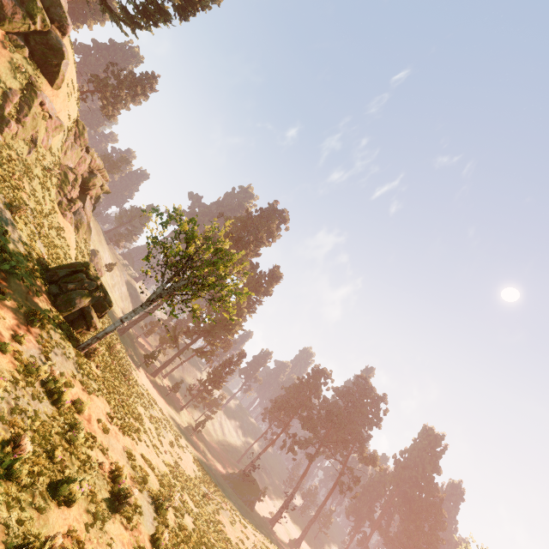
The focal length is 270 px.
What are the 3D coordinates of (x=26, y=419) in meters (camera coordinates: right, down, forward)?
(-6.41, 3.73, 7.09)

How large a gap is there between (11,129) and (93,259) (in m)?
32.4

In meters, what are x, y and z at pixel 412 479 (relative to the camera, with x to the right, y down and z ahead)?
(34.04, 50.59, 67.88)

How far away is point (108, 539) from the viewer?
6789 mm

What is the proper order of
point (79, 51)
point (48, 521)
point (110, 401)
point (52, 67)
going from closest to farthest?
1. point (48, 521)
2. point (110, 401)
3. point (52, 67)
4. point (79, 51)

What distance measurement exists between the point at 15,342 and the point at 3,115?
14827 mm

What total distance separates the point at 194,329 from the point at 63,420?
50.7 meters

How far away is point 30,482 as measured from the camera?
5.71 meters

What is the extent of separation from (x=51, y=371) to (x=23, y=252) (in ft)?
19.3

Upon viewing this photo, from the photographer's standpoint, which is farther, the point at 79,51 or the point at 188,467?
the point at 79,51

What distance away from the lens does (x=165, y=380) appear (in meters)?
58.0

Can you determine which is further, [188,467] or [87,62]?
[87,62]

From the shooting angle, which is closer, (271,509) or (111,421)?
(111,421)

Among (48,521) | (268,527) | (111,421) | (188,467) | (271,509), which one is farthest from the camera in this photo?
(271,509)

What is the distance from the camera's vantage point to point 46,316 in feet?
37.8

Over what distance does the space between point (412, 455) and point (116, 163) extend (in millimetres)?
106700

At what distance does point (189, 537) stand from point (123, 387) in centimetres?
1228

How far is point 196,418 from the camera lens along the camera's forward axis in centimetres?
6875

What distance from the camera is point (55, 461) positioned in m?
6.91

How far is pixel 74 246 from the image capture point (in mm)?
24250

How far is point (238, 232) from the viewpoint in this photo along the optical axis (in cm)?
6100

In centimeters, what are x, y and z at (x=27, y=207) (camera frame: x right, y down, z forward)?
(-1533, -417, 1700)

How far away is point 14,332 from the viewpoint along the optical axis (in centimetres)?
932
